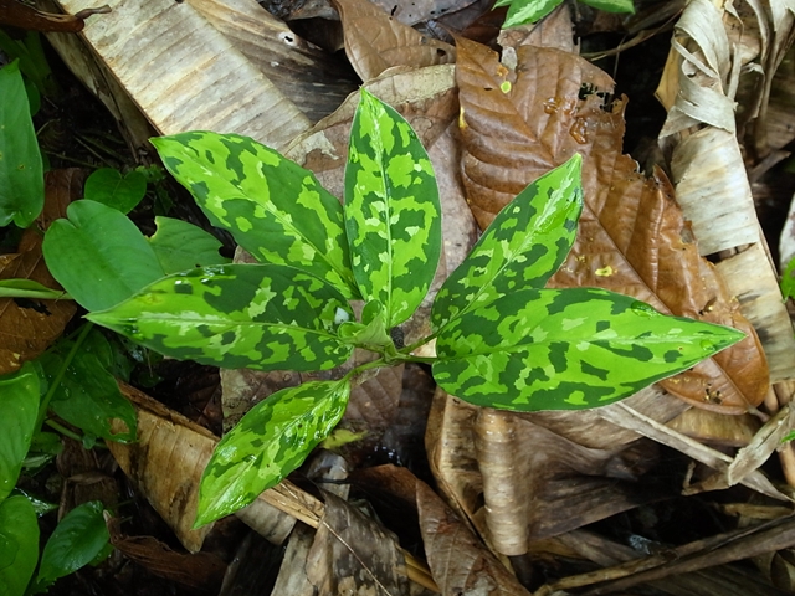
How far do you reckon the rosette of leaves at [390, 284] is from the withered leaf at [613, 200]?
[a] 14.5 cm
[b] 99.0 cm
[c] 52.2 cm
[d] 27.6 cm
[a] 14.5 cm
open gripper how much for the light green leaf at [568, 350]?
[a] 4.5 cm
[b] 8.4 cm
[c] 15.6 cm
[d] 2.4 cm
[a] 4.5 cm
How long is the rosette of leaves, measured along its longest visible side?
[a] 56.5 cm
[b] 27.1 cm
[c] 117.7 cm
[d] 245.4 cm
[b] 27.1 cm
how long is the thing, the light green leaf at [568, 350]
[a] 12.1 cm
[b] 8.4 cm
[a] 12.1 cm
